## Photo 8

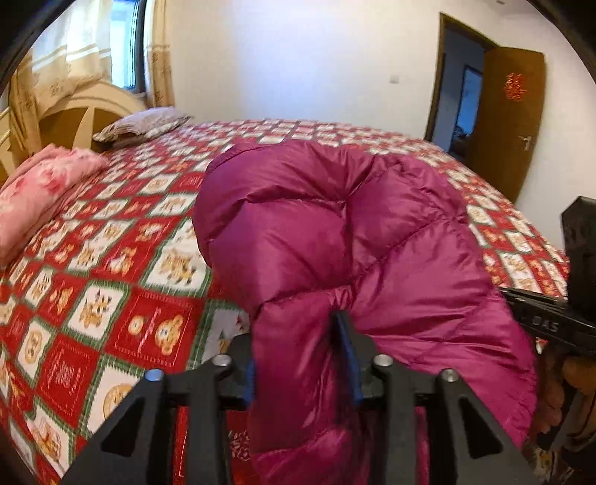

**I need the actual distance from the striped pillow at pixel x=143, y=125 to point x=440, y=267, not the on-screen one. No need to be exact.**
134 centimetres

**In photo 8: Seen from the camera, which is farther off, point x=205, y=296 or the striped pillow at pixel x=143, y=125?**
The striped pillow at pixel x=143, y=125

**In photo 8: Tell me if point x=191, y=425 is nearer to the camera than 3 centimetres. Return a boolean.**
False

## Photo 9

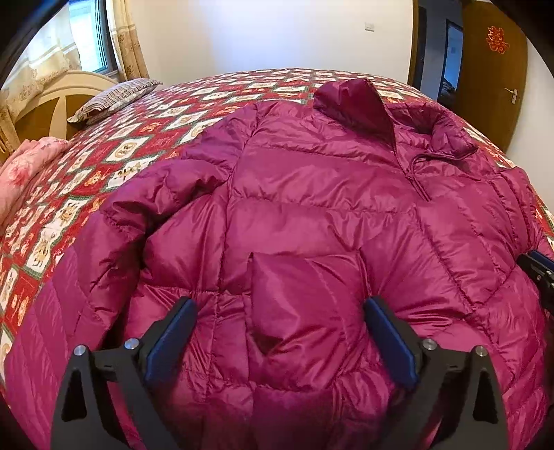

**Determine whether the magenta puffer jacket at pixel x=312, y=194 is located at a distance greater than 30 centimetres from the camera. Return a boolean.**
False

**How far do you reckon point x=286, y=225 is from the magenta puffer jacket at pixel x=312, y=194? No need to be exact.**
3 centimetres

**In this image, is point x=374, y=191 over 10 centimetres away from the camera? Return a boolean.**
True

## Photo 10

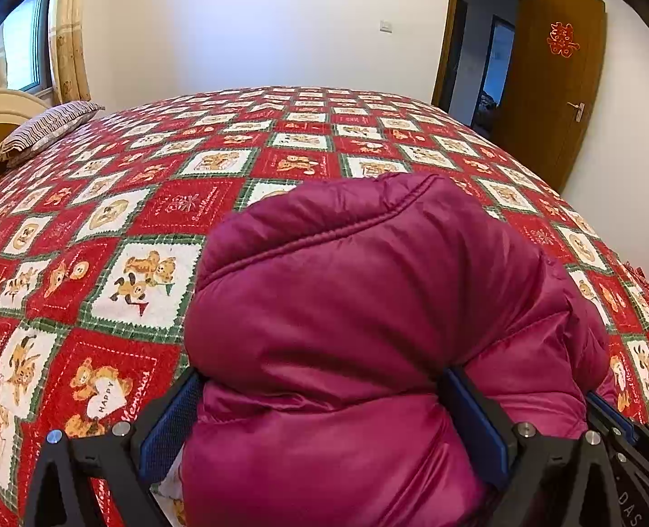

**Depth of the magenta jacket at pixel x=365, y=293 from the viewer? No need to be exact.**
9 centimetres

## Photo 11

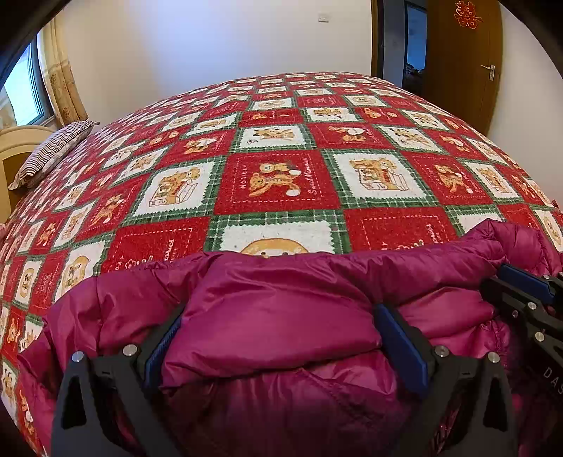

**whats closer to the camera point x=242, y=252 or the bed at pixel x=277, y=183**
Point x=242, y=252

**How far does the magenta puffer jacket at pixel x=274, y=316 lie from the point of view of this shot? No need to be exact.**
8 centimetres

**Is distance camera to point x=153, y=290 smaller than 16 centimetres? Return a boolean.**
True

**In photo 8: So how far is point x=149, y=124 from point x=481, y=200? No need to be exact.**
149 centimetres

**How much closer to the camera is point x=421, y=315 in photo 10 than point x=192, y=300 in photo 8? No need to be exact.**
14 centimetres

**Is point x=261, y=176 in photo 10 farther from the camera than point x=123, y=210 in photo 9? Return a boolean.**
True

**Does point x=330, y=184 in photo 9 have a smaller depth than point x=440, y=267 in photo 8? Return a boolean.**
False

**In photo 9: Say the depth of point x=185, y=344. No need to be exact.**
9 centimetres

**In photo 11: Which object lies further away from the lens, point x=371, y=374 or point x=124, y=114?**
Point x=124, y=114

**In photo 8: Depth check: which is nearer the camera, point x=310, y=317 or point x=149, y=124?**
Point x=310, y=317

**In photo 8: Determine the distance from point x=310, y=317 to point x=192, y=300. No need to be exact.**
17 centimetres

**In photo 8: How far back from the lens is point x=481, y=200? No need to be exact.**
51 centimetres

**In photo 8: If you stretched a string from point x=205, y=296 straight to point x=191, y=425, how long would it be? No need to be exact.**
20 centimetres

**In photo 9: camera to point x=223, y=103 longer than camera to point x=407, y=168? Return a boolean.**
True

